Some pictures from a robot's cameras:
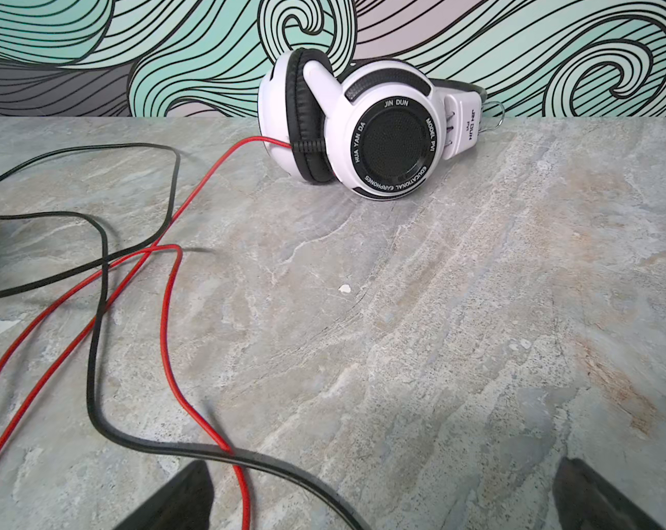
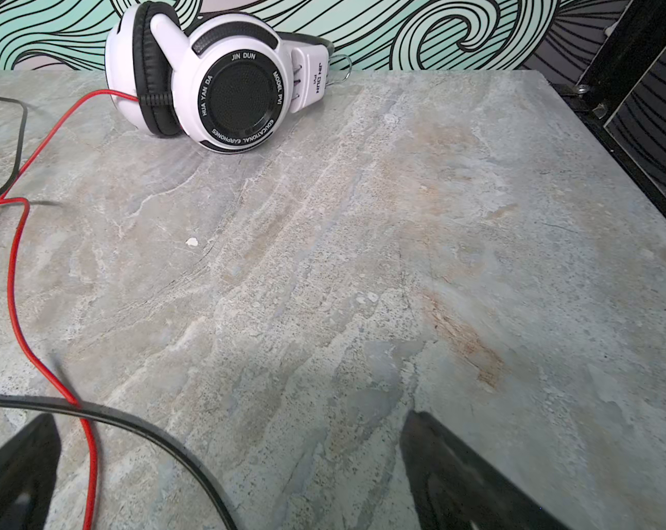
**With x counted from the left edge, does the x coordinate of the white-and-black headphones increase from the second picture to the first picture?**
Yes

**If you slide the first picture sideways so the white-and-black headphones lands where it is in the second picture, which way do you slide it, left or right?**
Left

